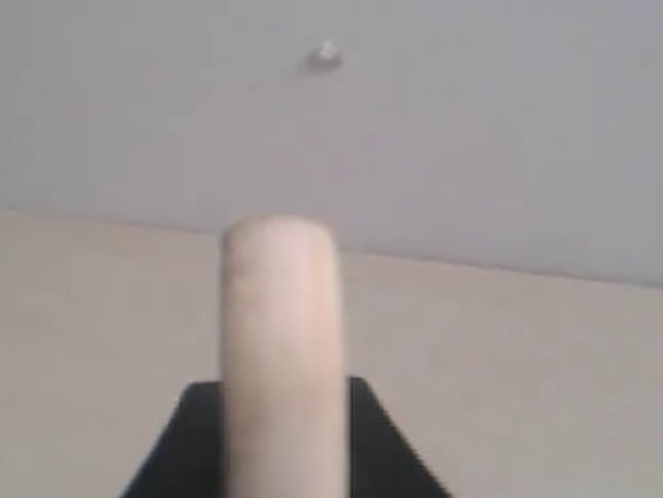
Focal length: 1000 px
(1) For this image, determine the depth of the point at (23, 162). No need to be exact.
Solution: Approx. 77 cm
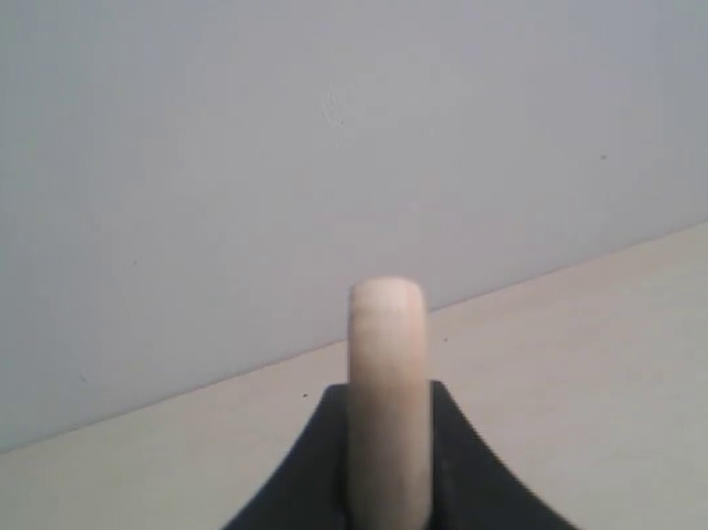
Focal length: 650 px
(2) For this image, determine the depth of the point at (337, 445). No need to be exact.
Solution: Approx. 10 cm
